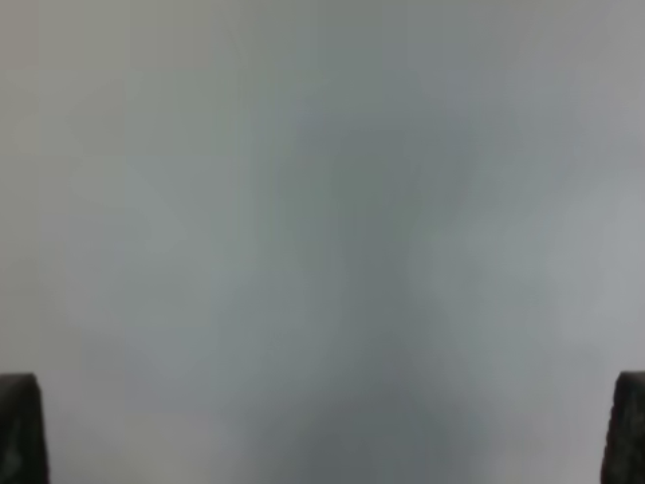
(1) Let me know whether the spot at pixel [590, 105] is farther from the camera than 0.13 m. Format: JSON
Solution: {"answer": true}
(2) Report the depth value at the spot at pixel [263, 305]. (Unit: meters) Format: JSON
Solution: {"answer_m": 0.277}
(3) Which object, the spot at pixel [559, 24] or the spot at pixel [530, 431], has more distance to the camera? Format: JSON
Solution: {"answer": "spot at pixel [530, 431]"}
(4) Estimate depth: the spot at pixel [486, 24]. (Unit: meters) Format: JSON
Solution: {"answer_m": 0.232}
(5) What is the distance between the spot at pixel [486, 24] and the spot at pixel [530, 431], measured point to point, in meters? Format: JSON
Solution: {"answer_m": 0.146}
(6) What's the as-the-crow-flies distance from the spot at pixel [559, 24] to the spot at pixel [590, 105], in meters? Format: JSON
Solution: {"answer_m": 0.026}
